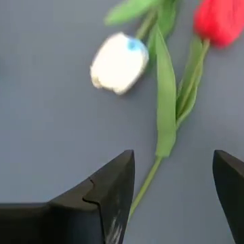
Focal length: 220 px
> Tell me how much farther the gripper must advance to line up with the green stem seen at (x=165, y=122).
Approx. 8.6 centimeters.
